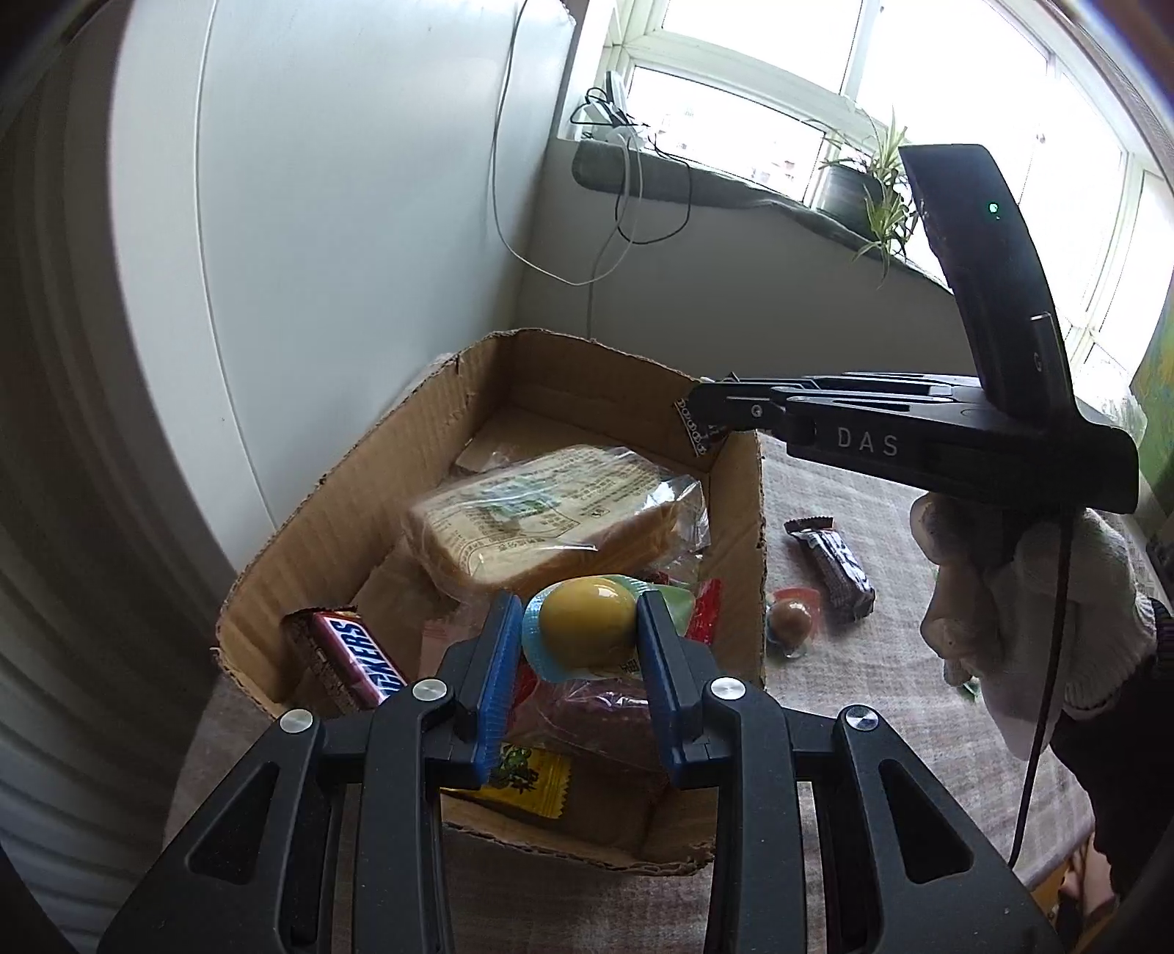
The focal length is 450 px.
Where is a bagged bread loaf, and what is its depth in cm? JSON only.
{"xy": [572, 511], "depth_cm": 17.8}
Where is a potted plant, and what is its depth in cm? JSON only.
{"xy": [886, 223], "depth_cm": 43.8}
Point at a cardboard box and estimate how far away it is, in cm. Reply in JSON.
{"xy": [540, 389], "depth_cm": 30.7}
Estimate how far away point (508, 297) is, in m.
0.617
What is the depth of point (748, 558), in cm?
18.6
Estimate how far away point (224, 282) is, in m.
0.115
